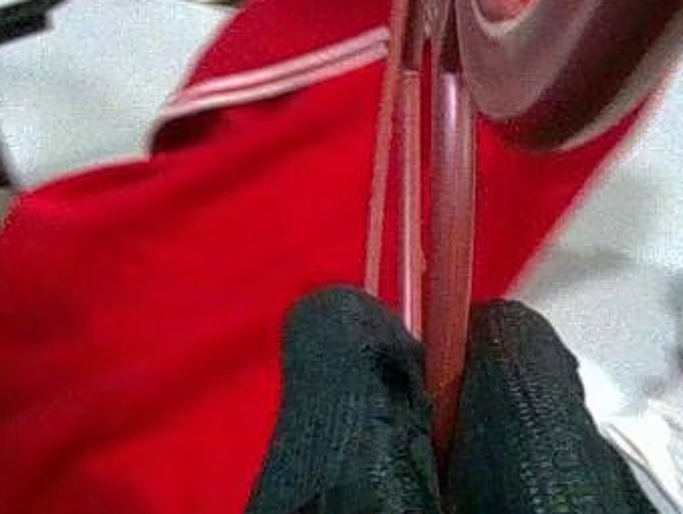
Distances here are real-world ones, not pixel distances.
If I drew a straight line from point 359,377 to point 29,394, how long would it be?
Around 26.3 cm, point to point.

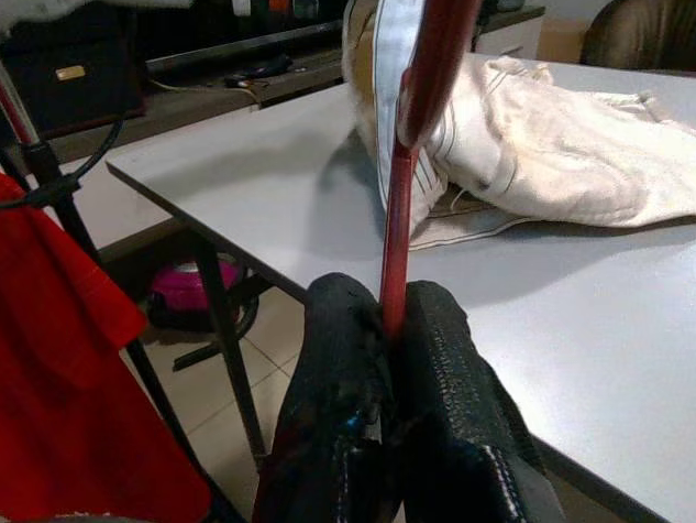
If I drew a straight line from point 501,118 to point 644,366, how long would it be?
Around 29.8 cm, point to point.

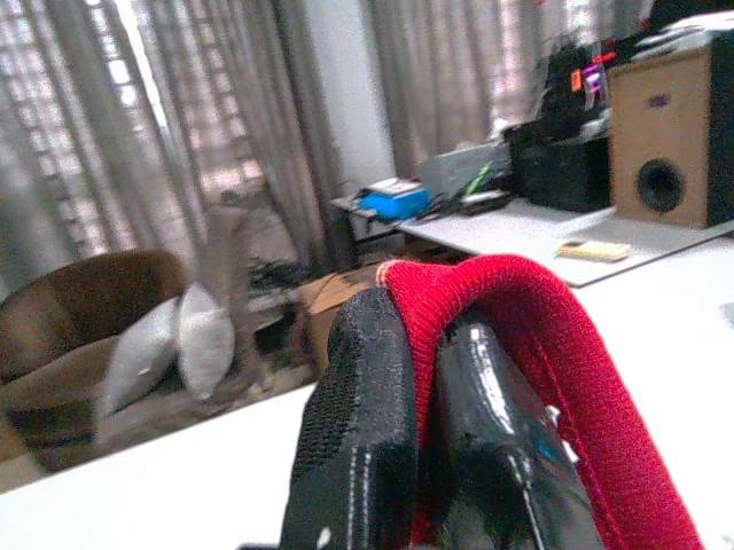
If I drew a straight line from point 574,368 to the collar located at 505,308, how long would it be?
Around 1.6 cm, point to point.

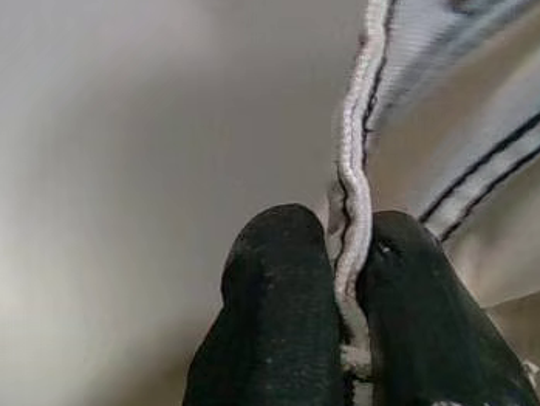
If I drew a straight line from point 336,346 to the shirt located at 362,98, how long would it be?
Around 3.4 cm, point to point.

